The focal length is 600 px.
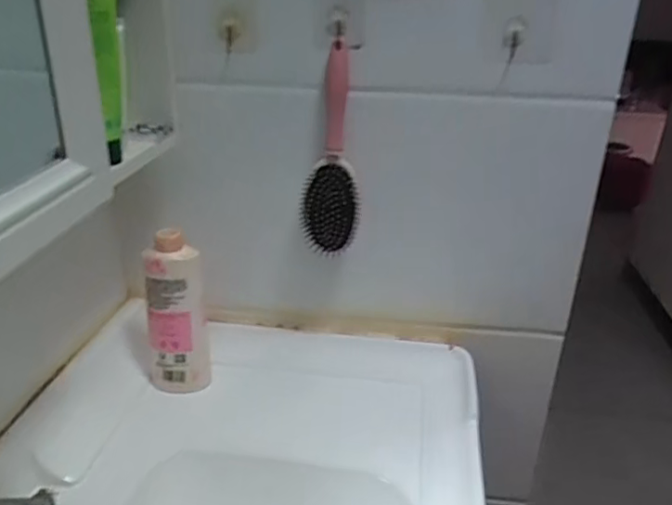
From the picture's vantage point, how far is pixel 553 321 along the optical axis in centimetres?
99.7

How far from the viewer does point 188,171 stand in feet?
2.675

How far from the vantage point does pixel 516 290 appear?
941 mm

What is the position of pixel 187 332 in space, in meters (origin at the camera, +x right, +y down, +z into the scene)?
(-0.165, 0.090, 0.669)

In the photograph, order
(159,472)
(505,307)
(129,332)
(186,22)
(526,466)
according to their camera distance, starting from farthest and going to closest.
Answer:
(505,307), (526,466), (129,332), (186,22), (159,472)

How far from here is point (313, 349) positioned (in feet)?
2.493

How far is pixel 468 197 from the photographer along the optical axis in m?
0.742

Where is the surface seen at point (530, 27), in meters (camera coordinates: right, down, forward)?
(0.202, -0.234, 0.623)

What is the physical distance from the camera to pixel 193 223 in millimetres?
890

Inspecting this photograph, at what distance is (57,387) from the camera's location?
2.087ft

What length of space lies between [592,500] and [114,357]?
1.254m

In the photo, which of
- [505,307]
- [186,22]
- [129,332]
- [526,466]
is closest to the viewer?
[186,22]

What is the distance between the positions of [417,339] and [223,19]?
0.442 metres

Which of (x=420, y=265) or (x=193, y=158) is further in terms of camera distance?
(x=420, y=265)

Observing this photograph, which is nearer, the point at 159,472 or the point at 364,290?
the point at 159,472

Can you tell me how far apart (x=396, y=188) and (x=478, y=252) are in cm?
20.9

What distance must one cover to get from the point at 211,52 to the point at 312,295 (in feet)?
1.350

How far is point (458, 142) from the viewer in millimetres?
634

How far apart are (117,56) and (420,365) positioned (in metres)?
0.487

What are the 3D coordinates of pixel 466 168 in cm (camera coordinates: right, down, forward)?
(14.8, -9.5, 68.0)

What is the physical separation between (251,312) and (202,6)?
1.244 ft

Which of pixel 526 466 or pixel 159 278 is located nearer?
pixel 159 278

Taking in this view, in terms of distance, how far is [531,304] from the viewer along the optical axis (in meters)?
0.967
